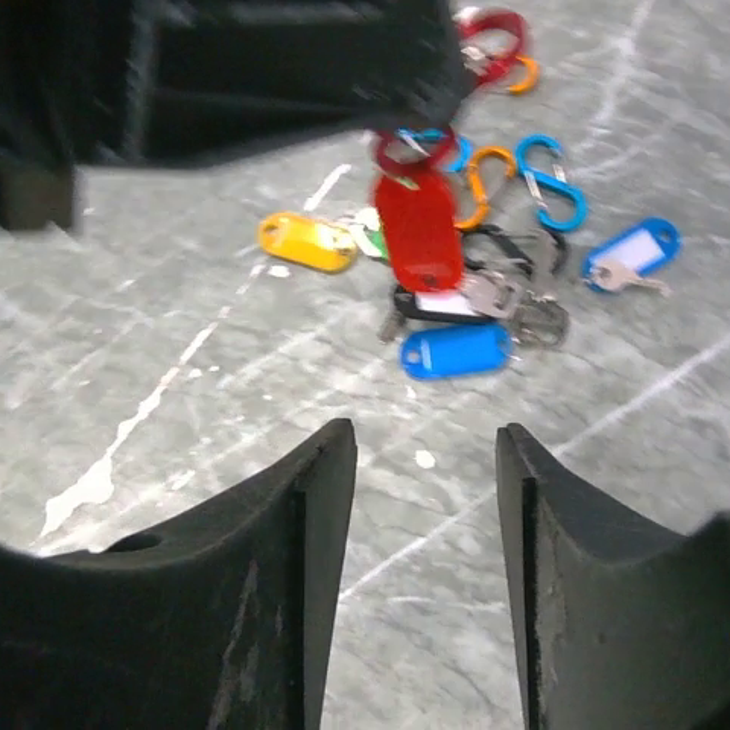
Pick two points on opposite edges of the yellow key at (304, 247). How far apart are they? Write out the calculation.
True size ≈ 2.2 cm
Opposite edges: (300, 263), (313, 221)
Size in the image = √((313 - 300)² + (263 - 221)²) = 44 px
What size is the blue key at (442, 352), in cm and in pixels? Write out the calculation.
True size ≈ 5.0 cm
Opposite edges: (400, 357), (512, 344)
Size in the image = √((512 - 400)² + (357 - 344)²) = 113 px
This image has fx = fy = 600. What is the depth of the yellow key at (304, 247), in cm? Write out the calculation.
Depth = focal length × true size / size in the image = 600 × 2.2 / 44 = 30.0 cm
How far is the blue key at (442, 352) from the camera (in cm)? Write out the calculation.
Depth = focal length × true size / size in the image = 600 × 5.0 / 113 = 26.5 cm
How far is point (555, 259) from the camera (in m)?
0.273
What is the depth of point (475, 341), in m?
0.260
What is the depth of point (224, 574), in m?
0.060
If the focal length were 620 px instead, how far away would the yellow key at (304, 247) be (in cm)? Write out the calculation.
Depth = focal length × true size / size in the image = 620 × 2.2 / 44 = 31.0 cm
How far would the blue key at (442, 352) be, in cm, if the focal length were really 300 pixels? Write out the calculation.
Depth = focal length × true size / size in the image = 300 × 5.0 / 113 = 13.3 cm
